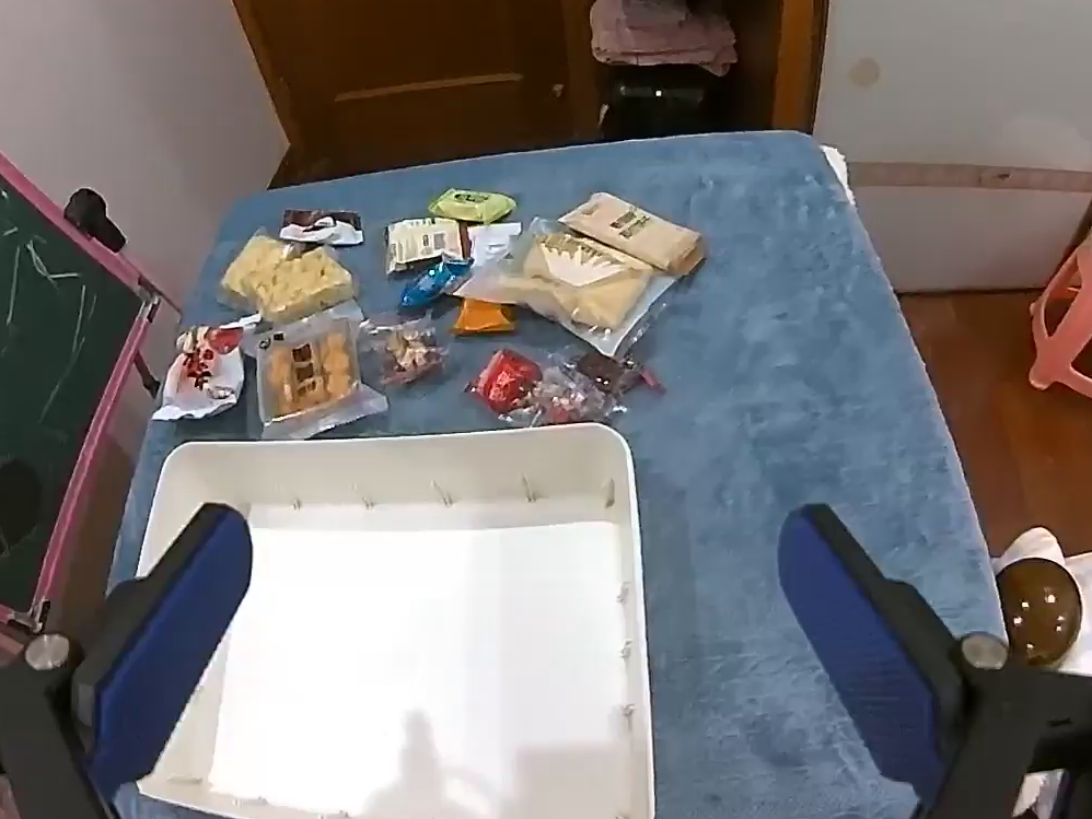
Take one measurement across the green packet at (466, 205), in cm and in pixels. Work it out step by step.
Physical span ≈ 8.0 cm
Opposite edges: (432, 202), (511, 211)
Apparent span = √((511 − 432)² + (211 − 202)²) = 80 px
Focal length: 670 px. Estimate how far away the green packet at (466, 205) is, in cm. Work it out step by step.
Distance from the camera = focal length × physical span / apparent span = 670 × 8.0 / 80 = 67.0 cm
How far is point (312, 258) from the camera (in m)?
0.615
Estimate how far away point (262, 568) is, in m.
0.449
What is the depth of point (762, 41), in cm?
100.6
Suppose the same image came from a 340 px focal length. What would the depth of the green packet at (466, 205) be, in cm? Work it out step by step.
Distance from the camera = focal length × physical span / apparent span = 340 × 8.0 / 80 = 34.0 cm
